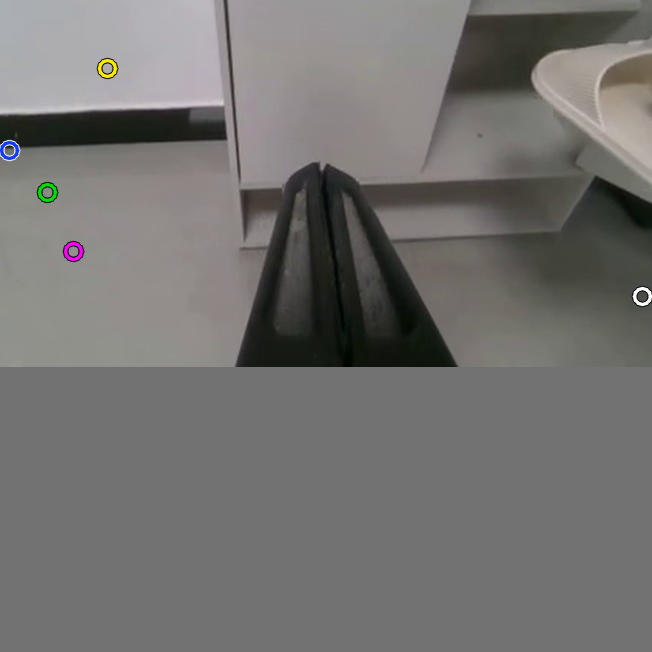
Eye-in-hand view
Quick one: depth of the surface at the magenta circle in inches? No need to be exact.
25
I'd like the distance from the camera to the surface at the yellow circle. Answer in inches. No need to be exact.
27
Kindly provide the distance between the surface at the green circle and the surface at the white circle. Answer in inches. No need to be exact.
33
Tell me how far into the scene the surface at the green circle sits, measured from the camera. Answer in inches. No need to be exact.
28
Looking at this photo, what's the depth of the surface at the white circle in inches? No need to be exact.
27
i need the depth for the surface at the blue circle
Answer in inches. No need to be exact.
29
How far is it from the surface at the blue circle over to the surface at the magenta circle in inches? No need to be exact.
9
